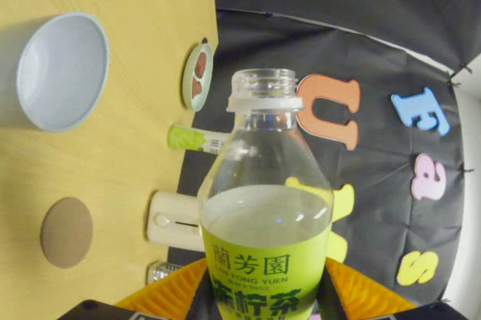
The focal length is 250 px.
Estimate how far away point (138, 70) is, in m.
0.337
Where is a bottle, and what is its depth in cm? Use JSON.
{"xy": [264, 192], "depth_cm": 9.5}
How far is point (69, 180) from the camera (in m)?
0.212
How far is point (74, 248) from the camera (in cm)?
21.4
